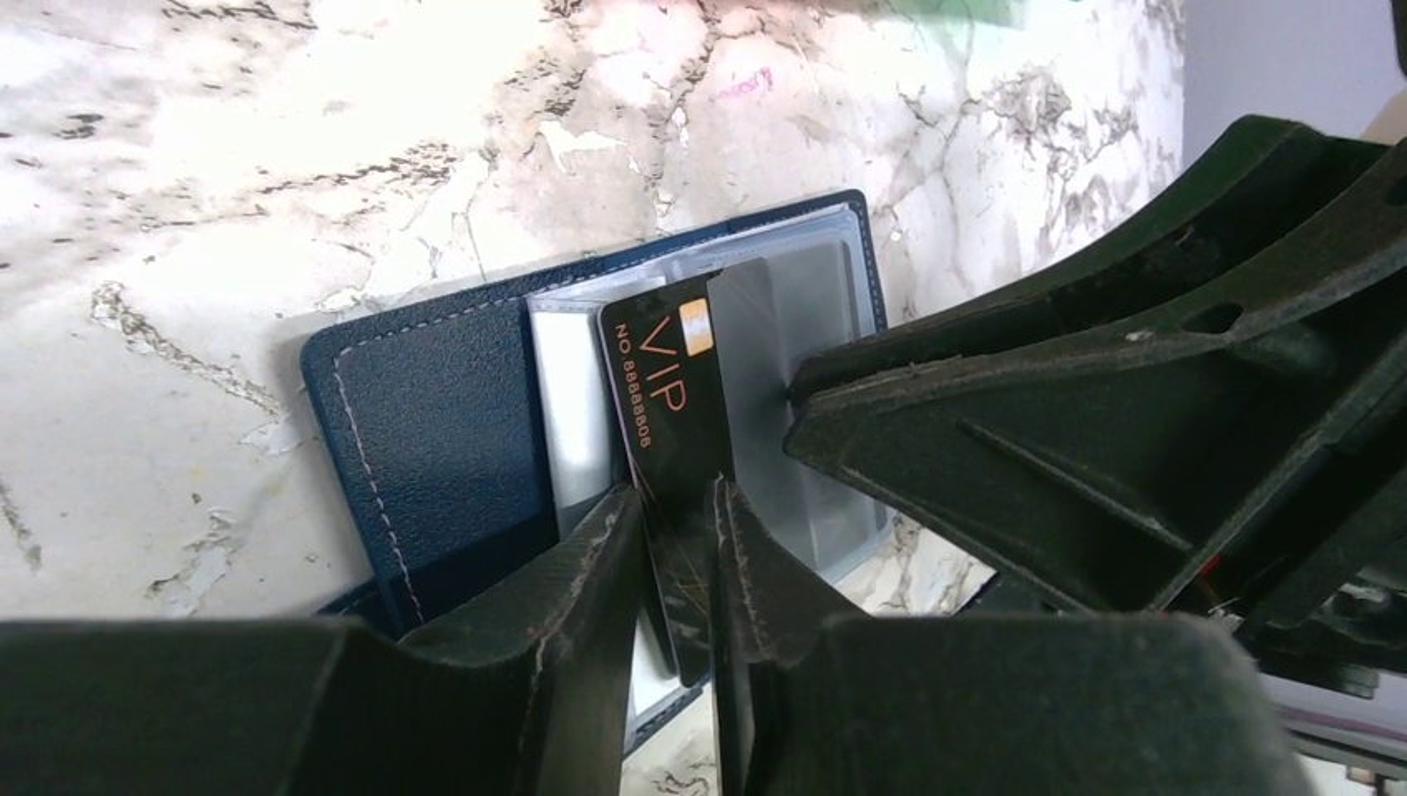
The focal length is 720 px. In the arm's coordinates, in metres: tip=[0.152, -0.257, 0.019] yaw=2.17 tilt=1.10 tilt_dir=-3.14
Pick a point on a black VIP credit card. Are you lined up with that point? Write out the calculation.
Black VIP credit card: pixel (672, 373)
Where the gripper would land if lowered straight down: (657, 494)
Offset right in the image ≈ 0.004 m
Offset up in the image ≈ 0.025 m
Image right, in the arm's axes = (cos(yaw), sin(yaw)) = (cos(2.17), sin(2.17)) = (-0.564, 0.826)
Image up, in the arm's axes = (-sin(yaw), cos(yaw)) = (-0.826, -0.564)
Move = offset right × image right + offset up × image up = 0.004 × (-0.564, 0.826) + 0.025 × (-0.826, -0.564) = (-0.023, -0.011) m
Goal = tip + move = (0.152, -0.257) + (-0.023, -0.011) = (0.129, -0.268) m
Distance to move = √((-0.023)² + (-0.011)²) = 0.025 m
Lined up (within 0.02 m)? 0.025 ≥ 0.02, so no
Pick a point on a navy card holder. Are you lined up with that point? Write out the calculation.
Navy card holder: pixel (432, 431)
Where the gripper would land if lowered straight down: (657, 494)
Offset right in the image ≈ -0.047 m
Offset up in the image ≈ 0.015 m
Image right, in the arm's axes = (cos(yaw), sin(yaw)) = (cos(2.17), sin(2.17)) = (-0.564, 0.826)
Image up, in the arm's axes = (-sin(yaw), cos(yaw)) = (-0.826, -0.564)
Move = offset right × image right + offset up × image up = -0.047 × (-0.564, 0.826) + 0.015 × (-0.826, -0.564) = (0.014, -0.047) m
Goal = tip + move = (0.152, -0.257) + (0.014, -0.047) = (0.166, -0.304) m
Distance to move = √(0.014² + (-0.047)²) = 0.049 m
Lined up (within 0.02 m)? 0.049 ≥ 0.02, so no
